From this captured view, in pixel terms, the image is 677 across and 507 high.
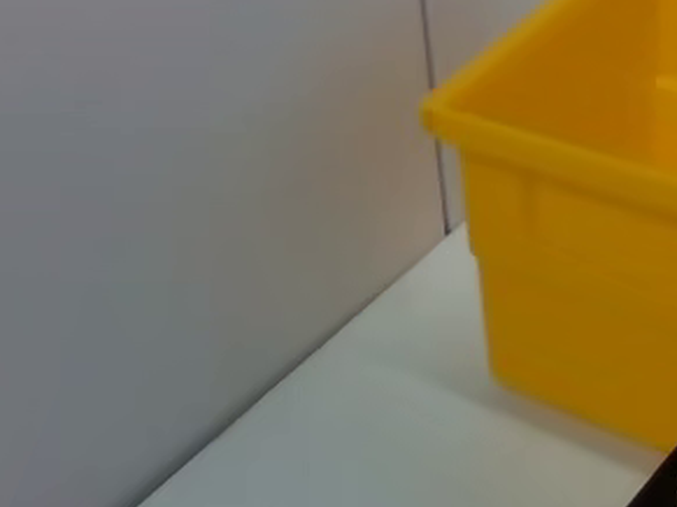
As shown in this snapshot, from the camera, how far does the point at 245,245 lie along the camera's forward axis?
47.8cm

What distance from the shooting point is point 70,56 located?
15.52 inches

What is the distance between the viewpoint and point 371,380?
513 mm

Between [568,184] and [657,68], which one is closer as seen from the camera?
[568,184]

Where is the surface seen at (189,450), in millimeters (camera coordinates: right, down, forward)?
(-52, 69, 492)

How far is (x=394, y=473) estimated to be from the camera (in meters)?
0.474

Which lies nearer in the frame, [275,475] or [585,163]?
[585,163]

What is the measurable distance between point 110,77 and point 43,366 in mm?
88

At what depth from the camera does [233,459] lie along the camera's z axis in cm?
48.7

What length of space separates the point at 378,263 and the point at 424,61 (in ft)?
0.256

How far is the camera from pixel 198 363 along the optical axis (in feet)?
1.573

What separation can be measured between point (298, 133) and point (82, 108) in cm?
9.8

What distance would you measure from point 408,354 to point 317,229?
5.9 centimetres

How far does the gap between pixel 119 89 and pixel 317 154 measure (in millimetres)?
100

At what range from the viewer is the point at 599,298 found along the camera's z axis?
0.433m

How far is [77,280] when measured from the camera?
422 millimetres

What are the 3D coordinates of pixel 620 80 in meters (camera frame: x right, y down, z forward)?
(0.099, -0.061, 0.507)

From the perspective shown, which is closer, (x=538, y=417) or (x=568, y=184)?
(x=568, y=184)

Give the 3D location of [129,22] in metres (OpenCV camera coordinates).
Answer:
(-0.059, -0.065, 0.407)

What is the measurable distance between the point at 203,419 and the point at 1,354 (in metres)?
0.103

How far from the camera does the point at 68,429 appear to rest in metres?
0.439
